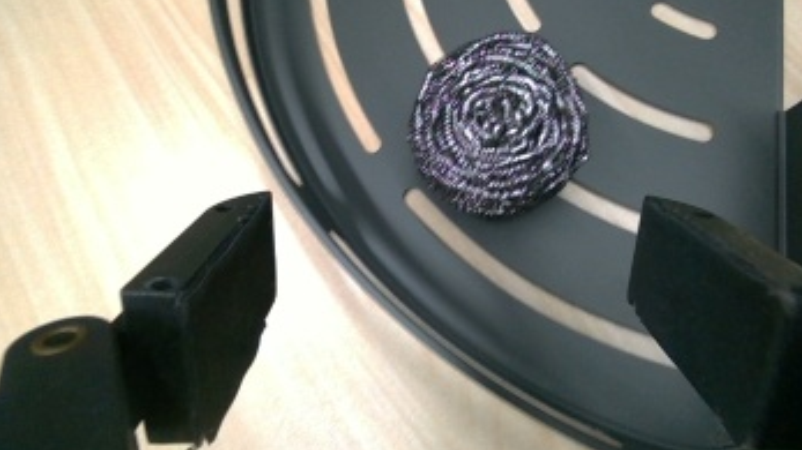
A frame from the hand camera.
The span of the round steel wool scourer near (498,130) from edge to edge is 55mm.
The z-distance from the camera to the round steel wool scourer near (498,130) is 152mm.
